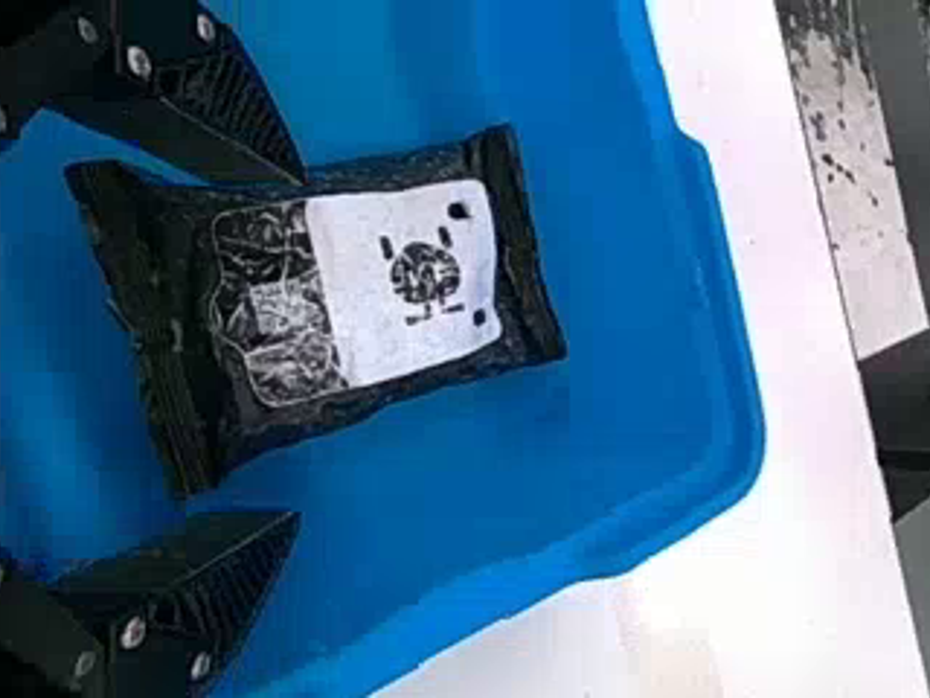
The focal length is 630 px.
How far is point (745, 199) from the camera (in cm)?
32.9
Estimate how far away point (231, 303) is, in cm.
17.2
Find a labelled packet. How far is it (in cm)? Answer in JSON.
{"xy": [321, 298], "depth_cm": 18.4}
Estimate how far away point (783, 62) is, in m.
0.355
